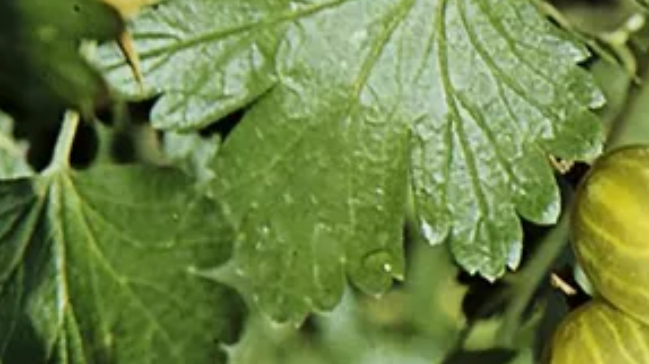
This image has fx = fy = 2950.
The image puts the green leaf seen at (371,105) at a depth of 13 inches.
